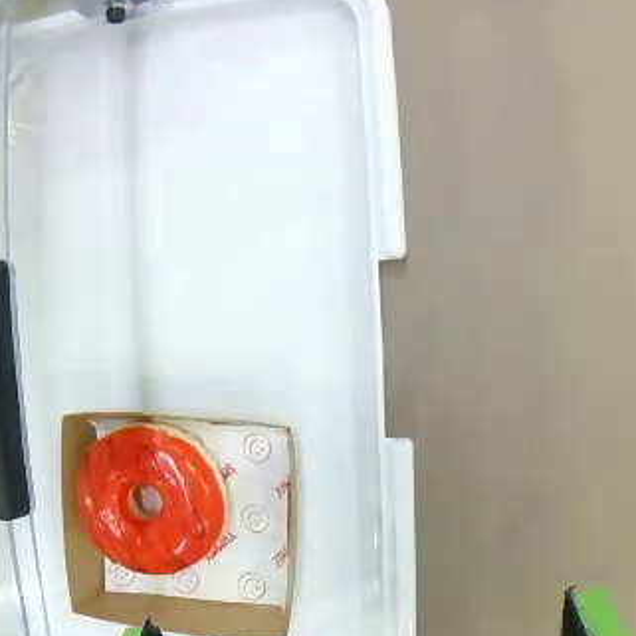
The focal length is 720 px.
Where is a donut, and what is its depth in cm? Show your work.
Location: (149, 486)
Opposite edges: (151, 424), (151, 573)
Apparent size = 573 − 424 = 149 px
Real size ≈ 9.0 cm
Distance = focal length × real size ÷ apparent size = 720 × 9.0 ÷ 149 = 43.5 cm
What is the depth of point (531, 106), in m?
0.375
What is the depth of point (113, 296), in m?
0.426
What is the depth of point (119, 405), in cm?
43.5
